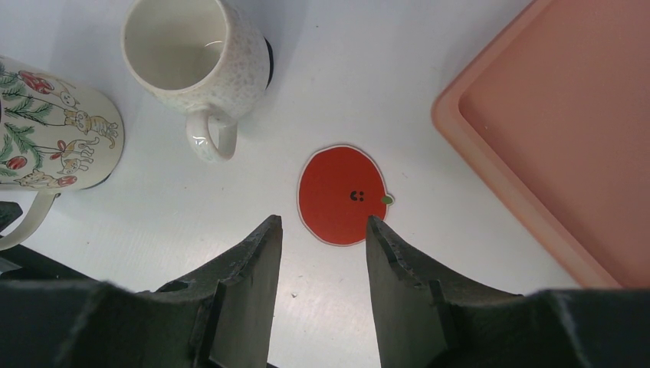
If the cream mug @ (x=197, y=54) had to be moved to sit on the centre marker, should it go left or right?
Right.
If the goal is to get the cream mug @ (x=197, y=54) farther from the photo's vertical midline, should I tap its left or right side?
Right.
